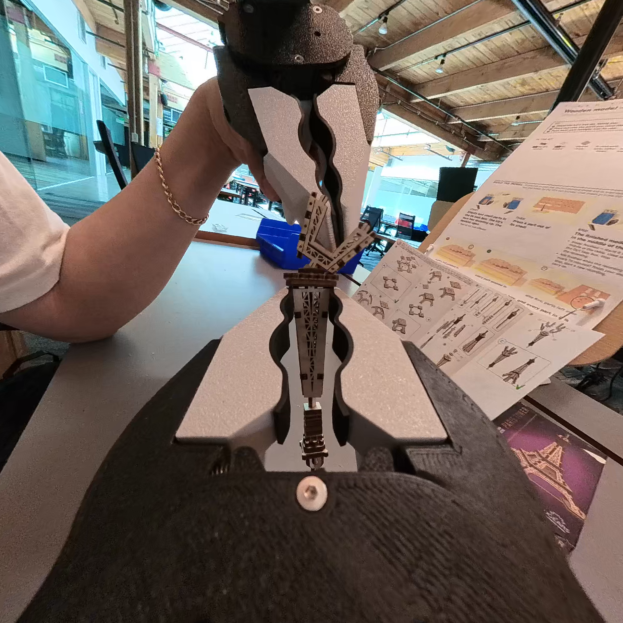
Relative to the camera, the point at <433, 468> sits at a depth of 5.7 centimeters.
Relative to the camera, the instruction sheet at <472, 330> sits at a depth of 39.3 centimeters.
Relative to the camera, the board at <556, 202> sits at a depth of 42.2 centimeters.
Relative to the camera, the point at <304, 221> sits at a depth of 13.0 centimeters.
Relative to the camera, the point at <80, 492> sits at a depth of 16.6 centimeters.
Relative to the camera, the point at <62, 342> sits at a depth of 127.3 centimeters.
